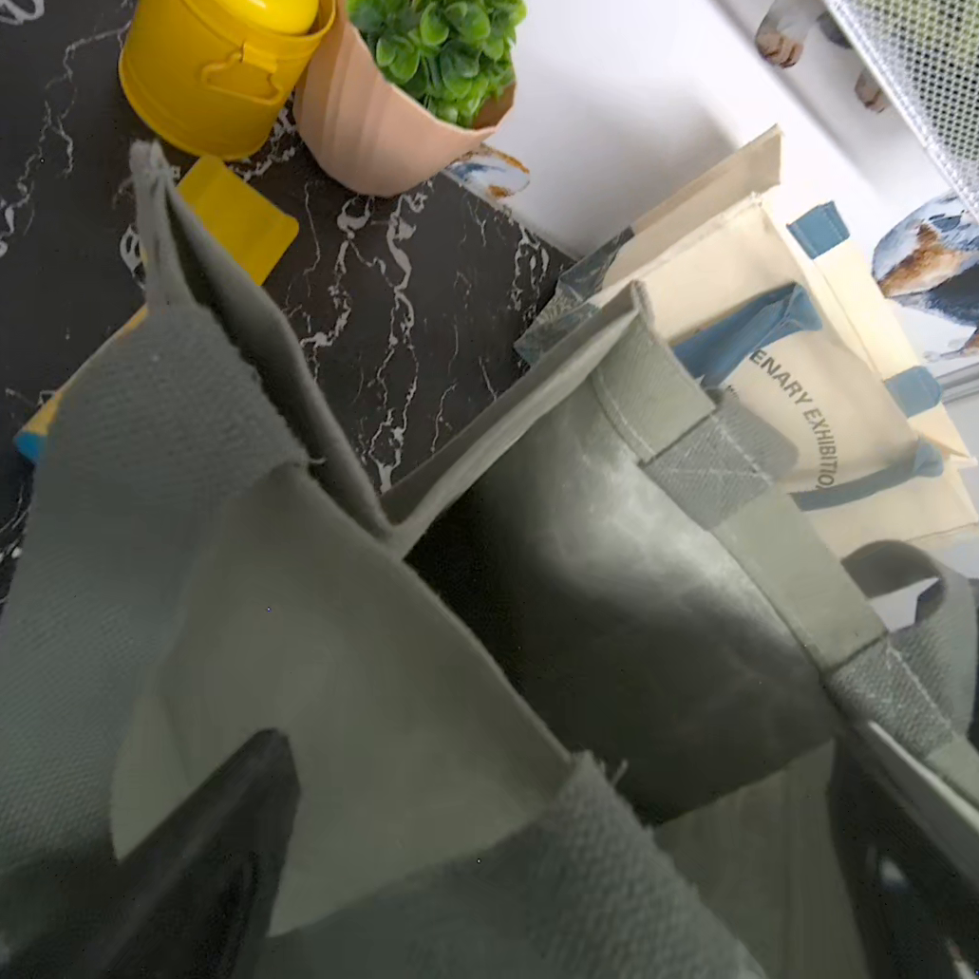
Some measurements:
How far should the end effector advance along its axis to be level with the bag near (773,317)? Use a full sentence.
Moving straight along its axis, the tool tip reaches the level of the bag near (773,317) after 354 millimeters.
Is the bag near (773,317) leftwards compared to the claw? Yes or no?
no
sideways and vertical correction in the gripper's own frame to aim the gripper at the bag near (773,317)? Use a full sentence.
The in-plane displacement from the gripper axis to the bag near (773,317) amounts to 142 millimeters right and 62 millimeters down.
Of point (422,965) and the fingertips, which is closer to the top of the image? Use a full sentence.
The fingertips are nearer the top of the image than point (422,965).
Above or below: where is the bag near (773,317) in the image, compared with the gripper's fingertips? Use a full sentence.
The bag near (773,317) appears above the gripper's fingertips in the image.
